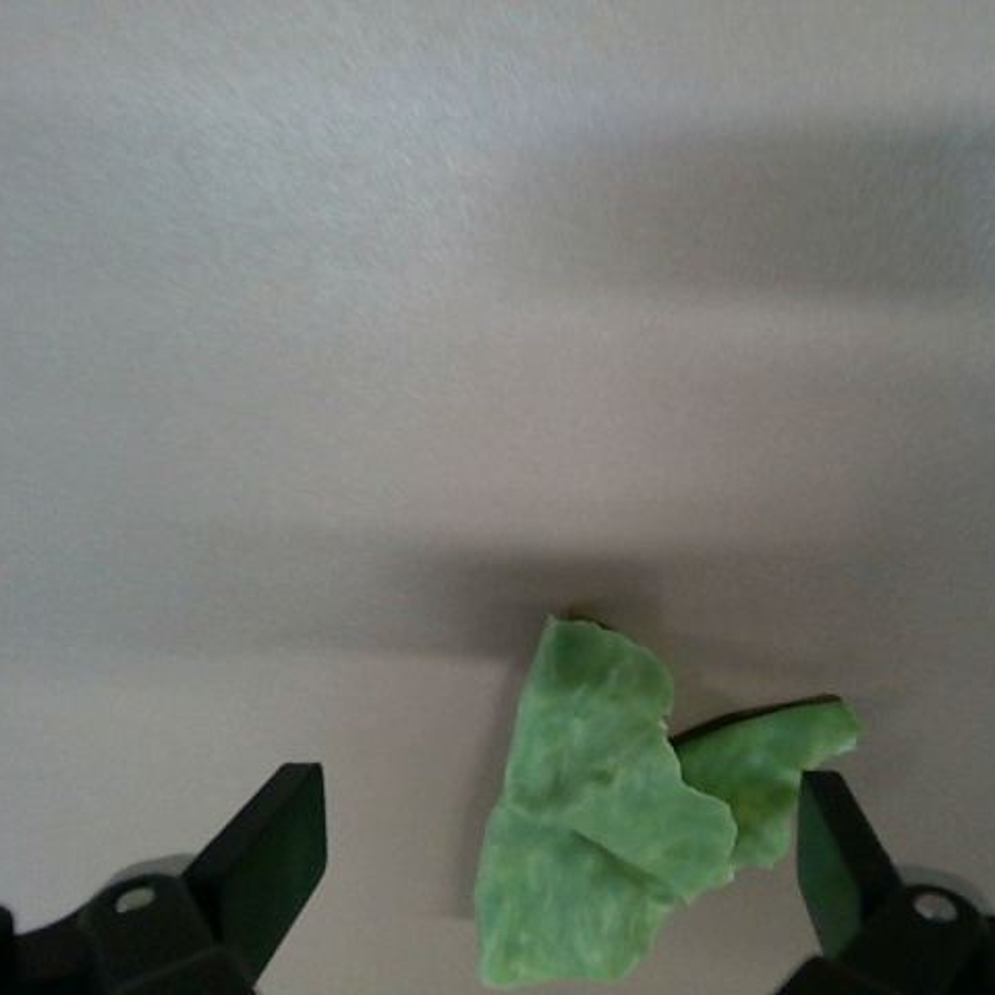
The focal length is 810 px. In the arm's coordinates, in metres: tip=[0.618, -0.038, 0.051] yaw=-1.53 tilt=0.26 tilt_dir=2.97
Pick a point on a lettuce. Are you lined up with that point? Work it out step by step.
Lettuce: pixel (610, 819)
Where the gripper would land: (583, 687)
Error right in the image ~ 0.007 m
Error up in the image ~ -0.031 m
Image right, in the arm's axes = (cos(yaw), sin(yaw)) = (cos(-1.53), sin(-1.53)) = (0.041, -0.999)
Image up, in the arm's axes = (-sin(yaw), cos(yaw)) = (0.999, 0.041)
Move = error right * image right + error up * image up = 0.007 * (0.041, -0.999) + (-0.031) * (0.999, 0.041) = (-0.031, -0.008) m
New position = tip + move = (0.618, -0.038) + (-0.031, -0.008) = (0.587, -0.046) m
Distance to move = sqrt((-0.031)**2 + (-0.008)**2) = 0.032 m
Lined up (within 0.02 m)? 0.032 >= 0.02, so no
